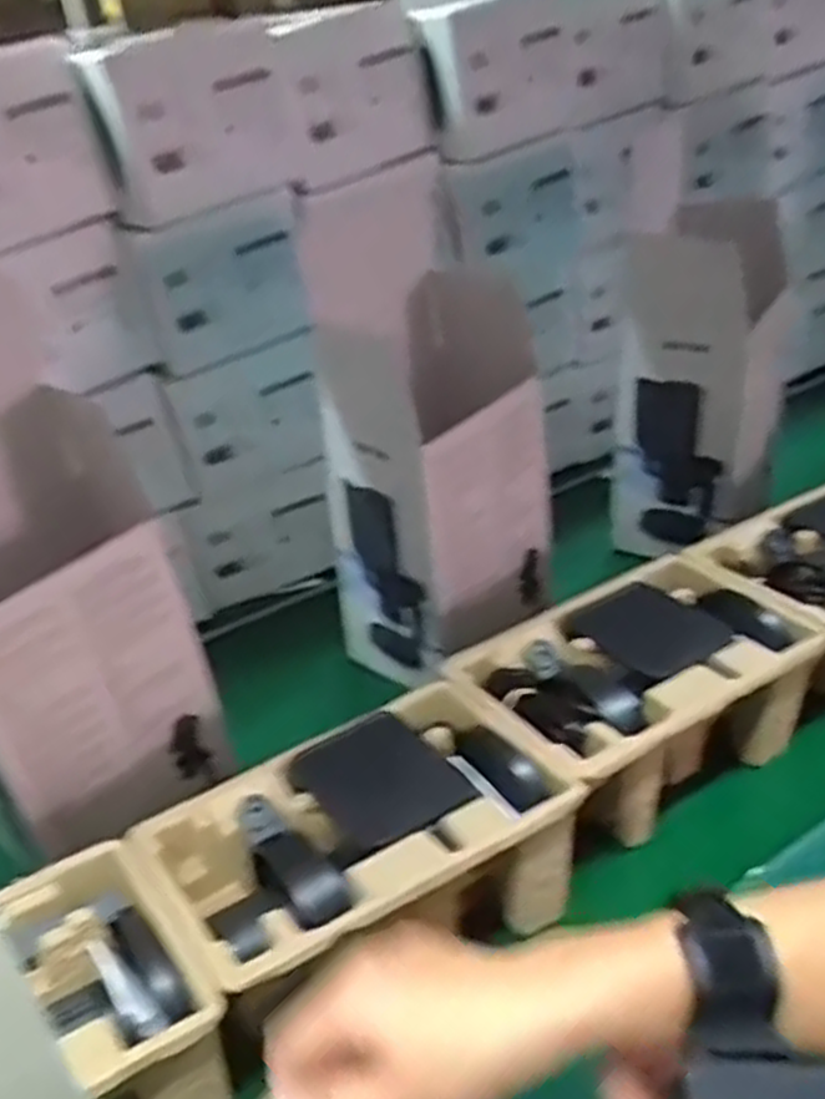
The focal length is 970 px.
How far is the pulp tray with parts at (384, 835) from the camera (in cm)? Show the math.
Edges: (204, 960), (578, 782)
True size ≈ 24.7 cm
Size in the image = √((578 − 204)² + (960 − 782)²) = 414 px
Distance from the camera = focal length × true size ÷ size in the image = 970 × 24.7 ÷ 414 = 57.9 cm
